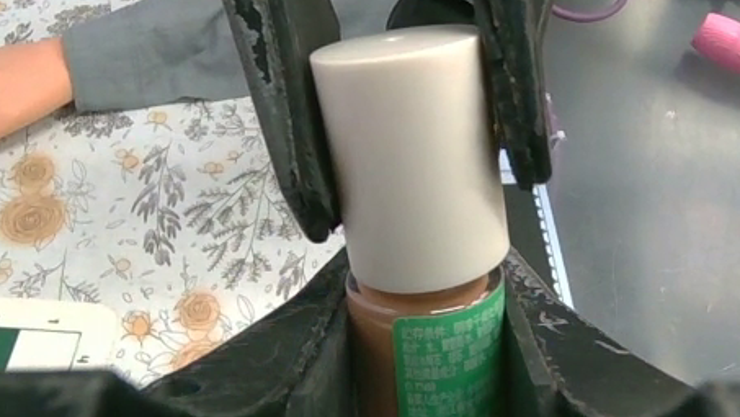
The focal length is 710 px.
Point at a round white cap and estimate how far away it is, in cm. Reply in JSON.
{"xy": [399, 79], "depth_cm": 8.3}
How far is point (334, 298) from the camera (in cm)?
10.9
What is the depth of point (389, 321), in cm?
9.7
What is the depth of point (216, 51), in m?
0.581
